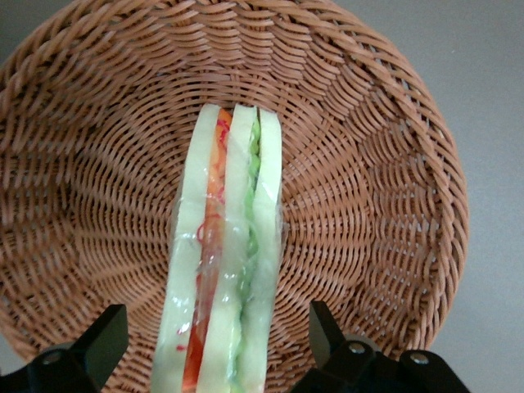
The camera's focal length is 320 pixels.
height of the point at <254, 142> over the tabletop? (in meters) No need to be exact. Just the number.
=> 0.05
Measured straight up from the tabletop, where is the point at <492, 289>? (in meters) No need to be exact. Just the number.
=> 0.00
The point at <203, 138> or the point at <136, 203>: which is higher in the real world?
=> point at <203, 138>
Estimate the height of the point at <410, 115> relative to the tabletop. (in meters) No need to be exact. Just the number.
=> 0.06
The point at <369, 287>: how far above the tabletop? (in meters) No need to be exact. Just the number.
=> 0.02
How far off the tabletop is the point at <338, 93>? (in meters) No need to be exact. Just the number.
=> 0.03
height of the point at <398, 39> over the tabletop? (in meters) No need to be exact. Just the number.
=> 0.00
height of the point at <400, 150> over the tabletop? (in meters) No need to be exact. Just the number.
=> 0.04
